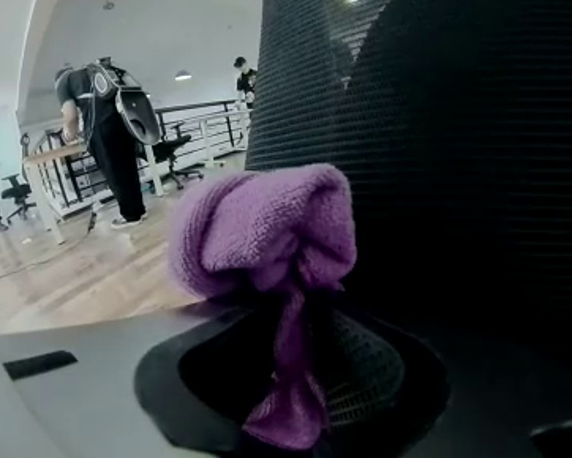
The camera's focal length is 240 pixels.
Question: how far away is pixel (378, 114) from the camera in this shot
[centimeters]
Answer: Roughly 9.6 cm

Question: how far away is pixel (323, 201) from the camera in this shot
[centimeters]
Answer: Roughly 8.9 cm

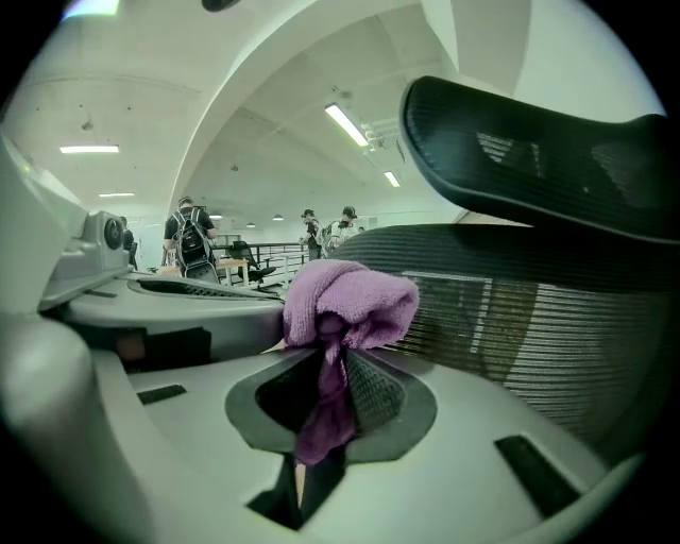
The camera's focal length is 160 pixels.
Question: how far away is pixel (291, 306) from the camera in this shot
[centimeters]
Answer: Roughly 9.6 cm

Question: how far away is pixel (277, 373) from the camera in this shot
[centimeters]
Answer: Roughly 6.1 cm

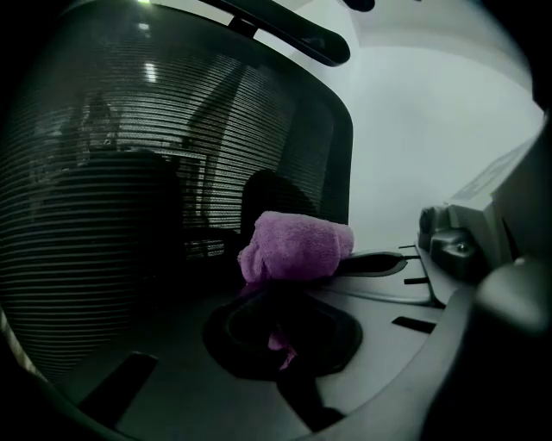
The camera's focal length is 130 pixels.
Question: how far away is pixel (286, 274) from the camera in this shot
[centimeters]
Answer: Roughly 10.4 cm

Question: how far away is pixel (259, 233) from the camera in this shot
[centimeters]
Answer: Roughly 11.2 cm

